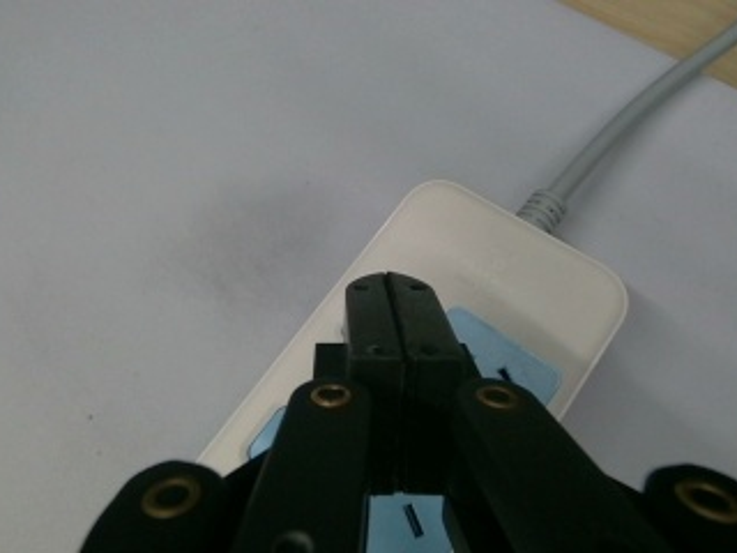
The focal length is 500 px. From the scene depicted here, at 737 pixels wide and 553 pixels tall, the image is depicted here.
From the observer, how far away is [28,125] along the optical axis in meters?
0.22

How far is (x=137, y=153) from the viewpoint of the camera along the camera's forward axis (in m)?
0.21

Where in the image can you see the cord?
[639, 104]

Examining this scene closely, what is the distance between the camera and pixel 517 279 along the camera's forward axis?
143mm

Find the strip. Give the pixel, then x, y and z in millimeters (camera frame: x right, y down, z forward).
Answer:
(491,286), at (34, 3, 143)

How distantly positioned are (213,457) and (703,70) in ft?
0.71

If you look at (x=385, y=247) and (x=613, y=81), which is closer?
(x=385, y=247)

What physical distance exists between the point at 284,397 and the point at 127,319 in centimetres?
8.3

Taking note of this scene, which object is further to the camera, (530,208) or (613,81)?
(613,81)

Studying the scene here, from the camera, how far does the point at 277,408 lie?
137 mm

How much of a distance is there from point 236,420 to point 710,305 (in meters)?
0.15

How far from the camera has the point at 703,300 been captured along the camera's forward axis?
0.16m

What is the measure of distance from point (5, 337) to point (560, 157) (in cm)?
22.2

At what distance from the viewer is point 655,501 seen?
55 millimetres

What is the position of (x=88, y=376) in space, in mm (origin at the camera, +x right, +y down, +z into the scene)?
(-103, 37, 176)

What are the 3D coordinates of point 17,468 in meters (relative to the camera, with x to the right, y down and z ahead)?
(-0.124, 0.068, 0.167)

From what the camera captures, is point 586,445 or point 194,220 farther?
point 194,220

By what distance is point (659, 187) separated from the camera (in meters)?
0.18

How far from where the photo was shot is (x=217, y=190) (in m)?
0.20
